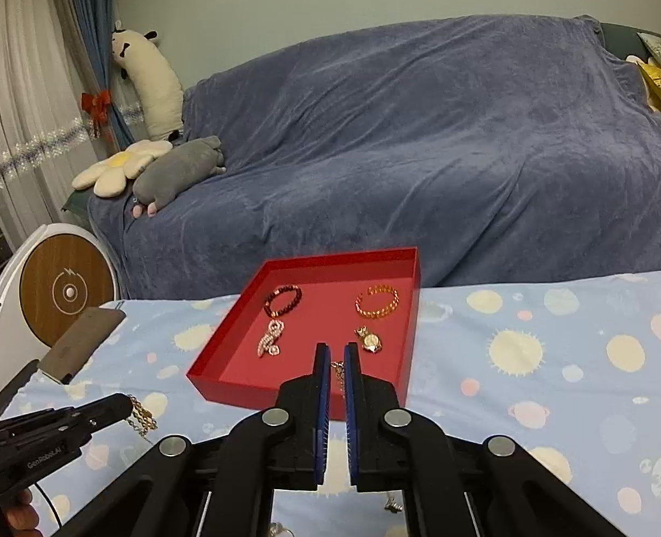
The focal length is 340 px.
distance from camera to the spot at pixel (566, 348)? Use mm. 290 mm
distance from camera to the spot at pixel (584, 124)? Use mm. 773 mm
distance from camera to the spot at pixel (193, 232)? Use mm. 1038 mm
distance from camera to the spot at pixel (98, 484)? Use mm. 268 mm
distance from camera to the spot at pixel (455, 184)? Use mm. 767 mm
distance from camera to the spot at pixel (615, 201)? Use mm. 618 mm
